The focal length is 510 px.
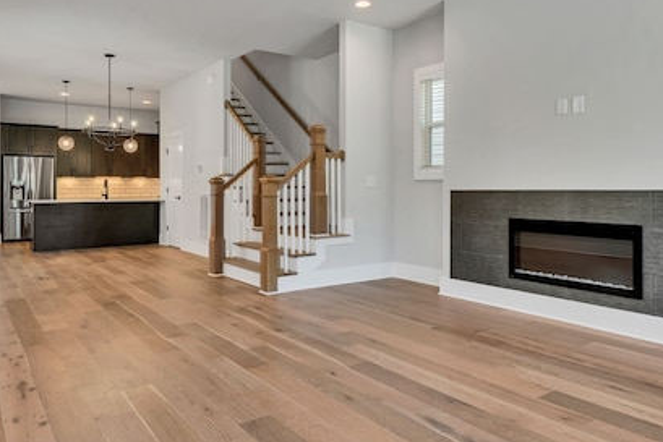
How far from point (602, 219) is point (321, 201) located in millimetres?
2698

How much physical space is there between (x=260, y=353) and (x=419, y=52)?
3.88 metres

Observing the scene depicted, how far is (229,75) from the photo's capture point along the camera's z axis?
24.3ft

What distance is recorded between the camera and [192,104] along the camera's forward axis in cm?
828

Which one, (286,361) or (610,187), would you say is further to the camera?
(610,187)

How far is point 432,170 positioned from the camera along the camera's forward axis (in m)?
5.51

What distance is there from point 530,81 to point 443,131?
1127mm

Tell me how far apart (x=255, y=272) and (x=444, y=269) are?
1.97 m

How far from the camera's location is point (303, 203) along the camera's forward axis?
18.0 feet

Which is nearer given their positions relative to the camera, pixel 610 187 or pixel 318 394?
pixel 318 394

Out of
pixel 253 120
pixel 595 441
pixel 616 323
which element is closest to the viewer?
pixel 595 441

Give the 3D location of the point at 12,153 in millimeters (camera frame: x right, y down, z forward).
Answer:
(-6535, -1394, 9969)

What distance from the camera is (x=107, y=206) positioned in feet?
29.3

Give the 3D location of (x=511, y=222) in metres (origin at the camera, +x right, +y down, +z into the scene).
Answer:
(1.55, 0.01, 4.48)

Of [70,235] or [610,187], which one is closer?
[610,187]

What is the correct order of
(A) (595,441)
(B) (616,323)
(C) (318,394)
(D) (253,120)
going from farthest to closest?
(D) (253,120) → (B) (616,323) → (C) (318,394) → (A) (595,441)

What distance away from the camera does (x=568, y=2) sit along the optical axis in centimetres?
400

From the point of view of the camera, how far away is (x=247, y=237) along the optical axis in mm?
6250

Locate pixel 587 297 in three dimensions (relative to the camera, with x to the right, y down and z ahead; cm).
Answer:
(193, 57, 398)

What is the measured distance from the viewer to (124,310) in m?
4.25

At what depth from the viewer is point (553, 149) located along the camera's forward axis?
13.7 feet

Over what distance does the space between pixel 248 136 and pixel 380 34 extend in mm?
2275

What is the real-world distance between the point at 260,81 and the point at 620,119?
6.02 m
